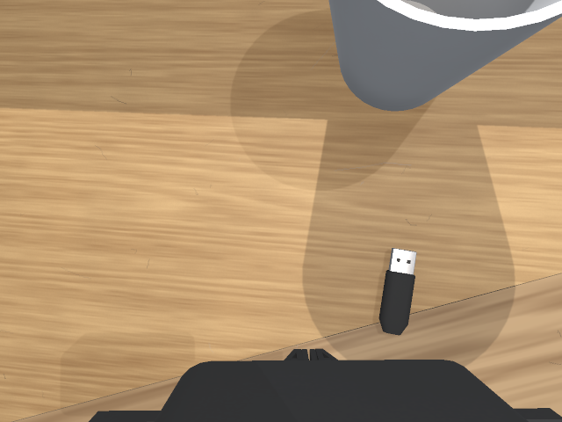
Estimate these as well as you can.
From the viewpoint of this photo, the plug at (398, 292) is 7 inches away.
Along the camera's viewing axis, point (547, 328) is 7 inches out.
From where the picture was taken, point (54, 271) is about 9 inches away.
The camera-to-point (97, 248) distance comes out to 9 inches.
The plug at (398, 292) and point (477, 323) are 2 inches apart.
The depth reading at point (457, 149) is 8 inches.
